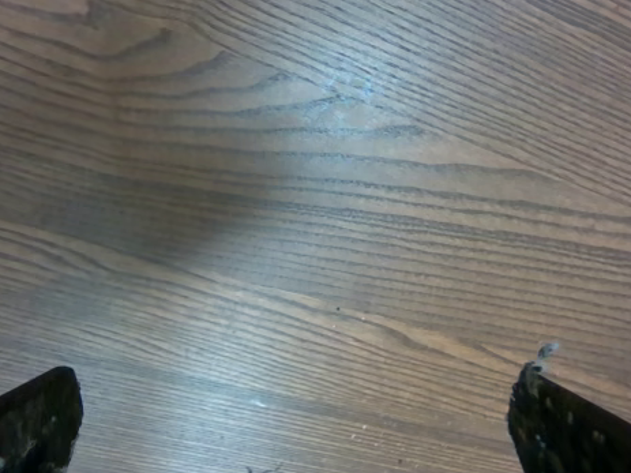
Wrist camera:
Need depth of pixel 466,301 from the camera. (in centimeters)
29.9 centimeters.
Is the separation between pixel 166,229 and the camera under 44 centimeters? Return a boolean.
True
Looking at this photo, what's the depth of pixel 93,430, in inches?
10.9 inches.
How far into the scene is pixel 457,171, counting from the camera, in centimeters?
26.8 centimeters.
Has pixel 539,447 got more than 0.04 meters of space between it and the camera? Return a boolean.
True
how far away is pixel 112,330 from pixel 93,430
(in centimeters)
7.4 centimeters.
